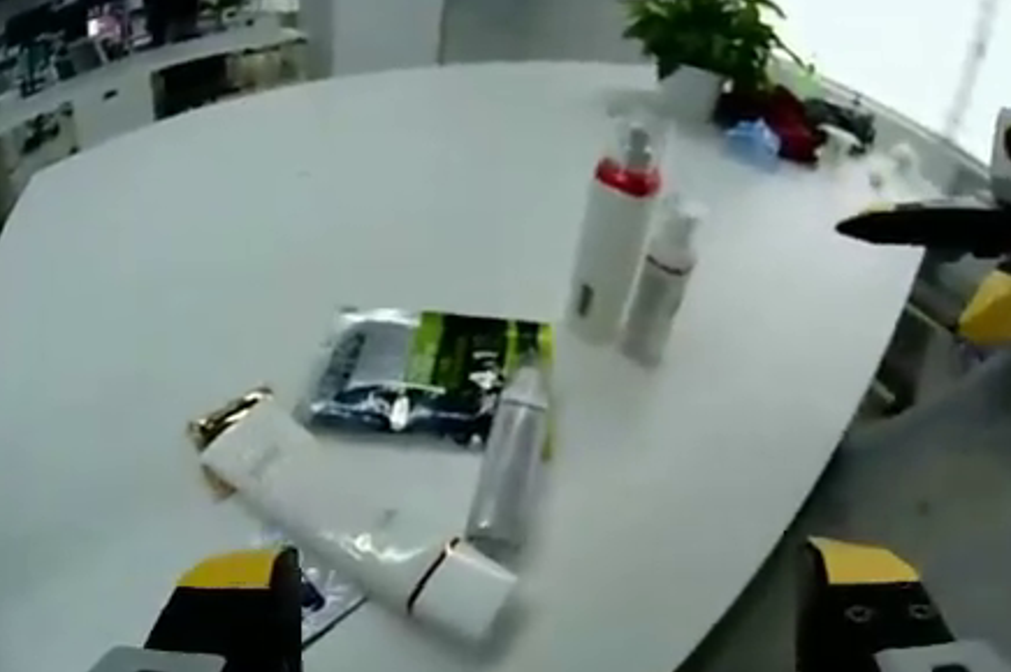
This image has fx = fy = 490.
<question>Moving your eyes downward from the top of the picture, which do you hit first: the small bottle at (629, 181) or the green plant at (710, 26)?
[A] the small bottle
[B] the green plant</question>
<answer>B</answer>
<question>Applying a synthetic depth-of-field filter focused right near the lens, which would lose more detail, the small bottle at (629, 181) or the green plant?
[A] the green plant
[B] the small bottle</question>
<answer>A</answer>
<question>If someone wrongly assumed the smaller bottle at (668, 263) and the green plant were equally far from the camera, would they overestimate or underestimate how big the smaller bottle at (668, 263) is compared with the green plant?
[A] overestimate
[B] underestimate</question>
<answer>A</answer>
